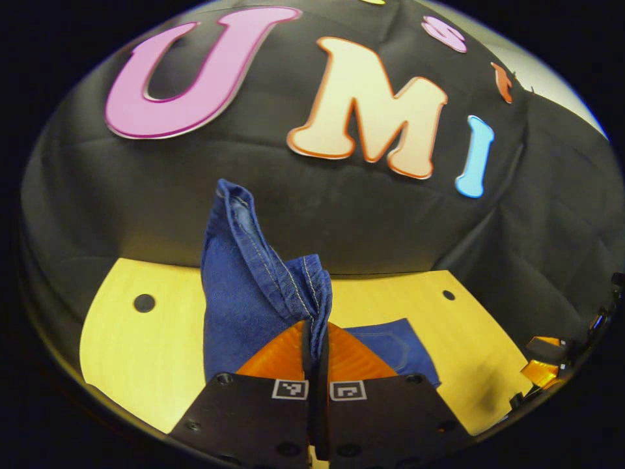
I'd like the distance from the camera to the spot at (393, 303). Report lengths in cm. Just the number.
48.1
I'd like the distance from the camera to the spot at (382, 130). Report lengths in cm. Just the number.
30.8
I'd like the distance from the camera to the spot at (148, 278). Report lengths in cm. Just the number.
36.7
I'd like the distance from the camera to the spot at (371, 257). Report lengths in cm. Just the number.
50.8
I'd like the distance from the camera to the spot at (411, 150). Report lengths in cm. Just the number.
34.3
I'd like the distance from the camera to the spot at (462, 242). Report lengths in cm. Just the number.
60.5
